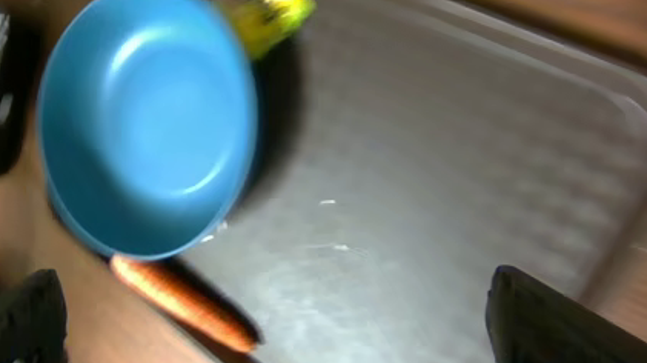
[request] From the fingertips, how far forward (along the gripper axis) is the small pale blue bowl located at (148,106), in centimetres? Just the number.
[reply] 31.4
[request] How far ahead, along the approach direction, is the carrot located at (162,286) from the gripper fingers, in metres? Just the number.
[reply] 0.227
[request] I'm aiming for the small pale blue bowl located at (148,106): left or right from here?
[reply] left
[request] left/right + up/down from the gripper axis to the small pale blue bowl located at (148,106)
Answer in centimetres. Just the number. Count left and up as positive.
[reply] (9.9, -8.5)
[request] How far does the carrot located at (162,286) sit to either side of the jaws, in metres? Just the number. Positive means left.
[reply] 0.081
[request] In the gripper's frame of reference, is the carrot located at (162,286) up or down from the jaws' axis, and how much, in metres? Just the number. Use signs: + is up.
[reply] -0.200
